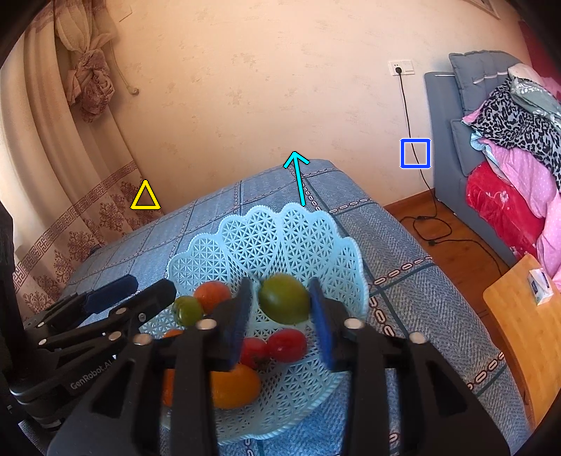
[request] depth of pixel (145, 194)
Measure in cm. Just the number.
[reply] 101.2
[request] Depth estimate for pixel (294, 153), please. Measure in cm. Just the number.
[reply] 105.6
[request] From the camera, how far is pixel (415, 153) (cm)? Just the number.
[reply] 108.8
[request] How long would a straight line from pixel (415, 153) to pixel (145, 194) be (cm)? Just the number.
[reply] 160.6
